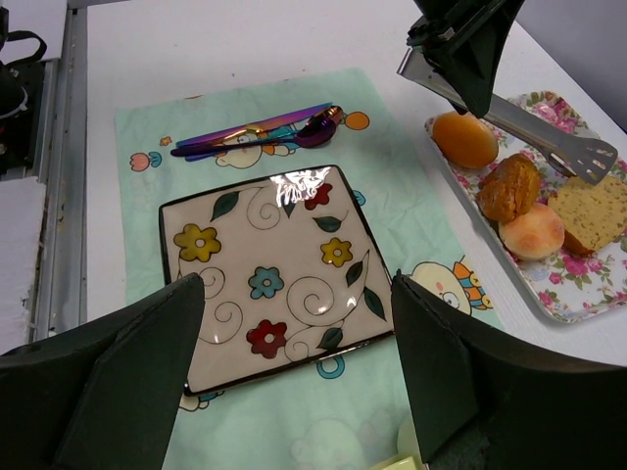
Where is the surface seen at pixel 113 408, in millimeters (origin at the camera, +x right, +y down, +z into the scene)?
(-41, 35, 78)

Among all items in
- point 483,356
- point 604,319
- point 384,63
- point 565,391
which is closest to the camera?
point 565,391

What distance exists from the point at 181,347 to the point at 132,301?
30.0cm

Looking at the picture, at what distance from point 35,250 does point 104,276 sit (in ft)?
0.28

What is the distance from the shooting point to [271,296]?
380 millimetres

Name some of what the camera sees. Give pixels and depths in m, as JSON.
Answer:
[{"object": "square flowered plate", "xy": [274, 264], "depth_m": 0.397}]

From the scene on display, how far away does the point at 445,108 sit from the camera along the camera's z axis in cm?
53.2

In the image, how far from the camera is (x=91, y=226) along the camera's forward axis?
42.8cm

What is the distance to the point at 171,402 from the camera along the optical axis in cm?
11.3

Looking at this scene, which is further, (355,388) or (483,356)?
(355,388)

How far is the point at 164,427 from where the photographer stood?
0.352 feet

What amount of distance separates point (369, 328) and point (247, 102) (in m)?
0.36

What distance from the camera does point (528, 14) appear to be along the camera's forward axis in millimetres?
631

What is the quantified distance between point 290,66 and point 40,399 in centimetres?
59.4

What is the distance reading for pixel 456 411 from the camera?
0.09 metres

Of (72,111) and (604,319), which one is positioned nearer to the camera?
(604,319)

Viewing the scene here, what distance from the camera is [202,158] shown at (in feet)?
1.57

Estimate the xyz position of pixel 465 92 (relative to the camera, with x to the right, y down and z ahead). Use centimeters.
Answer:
(14.0, -13.7, 35.1)
